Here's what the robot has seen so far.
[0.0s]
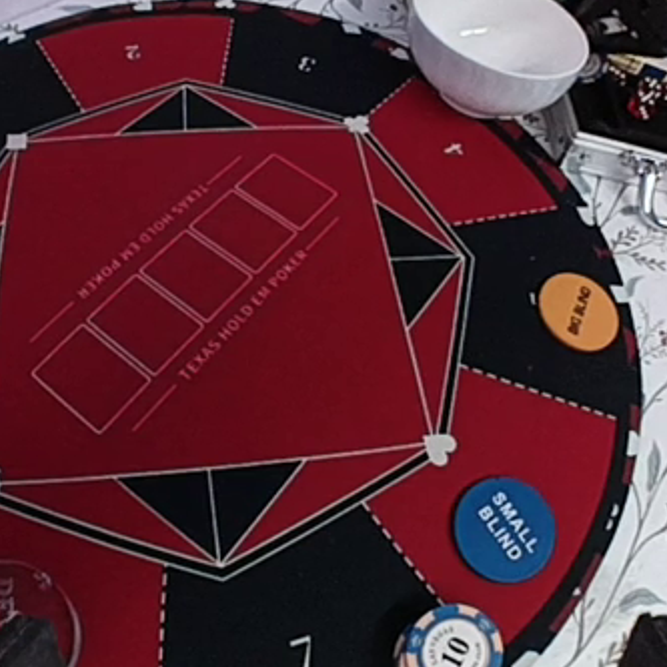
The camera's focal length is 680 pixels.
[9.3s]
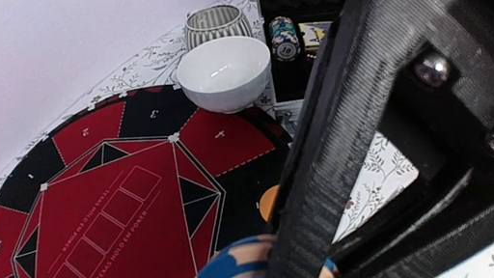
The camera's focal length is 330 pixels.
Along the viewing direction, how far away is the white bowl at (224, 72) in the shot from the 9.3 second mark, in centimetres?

Approx. 42.5 cm.

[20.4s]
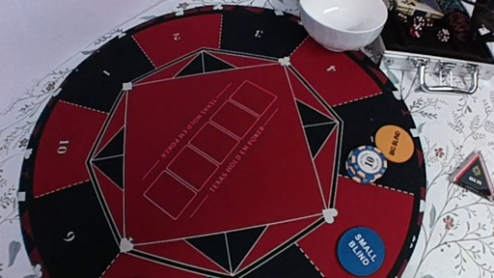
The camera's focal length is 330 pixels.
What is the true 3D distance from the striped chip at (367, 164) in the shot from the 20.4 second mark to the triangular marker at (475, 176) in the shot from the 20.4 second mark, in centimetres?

Approx. 14.7 cm.

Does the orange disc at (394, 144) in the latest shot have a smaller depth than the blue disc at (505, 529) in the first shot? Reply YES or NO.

NO.

